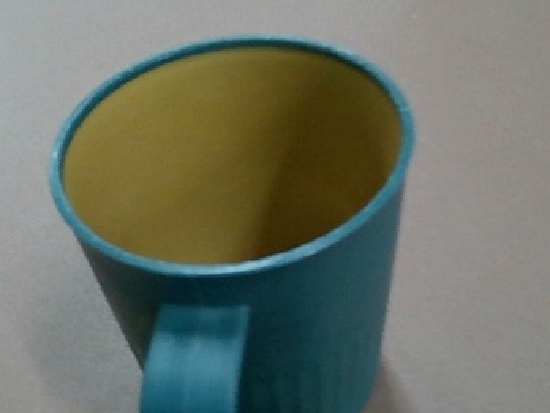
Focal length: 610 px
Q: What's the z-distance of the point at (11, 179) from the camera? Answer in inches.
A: 11.2 in
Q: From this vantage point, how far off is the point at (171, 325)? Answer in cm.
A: 11.3 cm
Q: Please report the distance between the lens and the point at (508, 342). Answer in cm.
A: 20.5 cm
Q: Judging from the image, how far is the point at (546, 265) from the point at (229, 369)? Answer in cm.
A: 16.1 cm
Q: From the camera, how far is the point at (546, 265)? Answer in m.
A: 0.227 m
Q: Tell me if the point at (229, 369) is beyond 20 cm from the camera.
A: no
